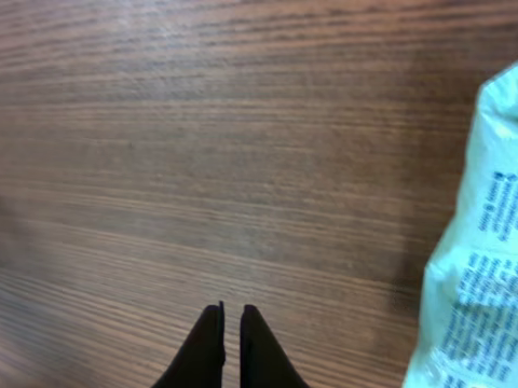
Aligning the claw with the pale green packet located at (500, 310) in the gripper's frame takes seven centimetres right and zero centimetres up.
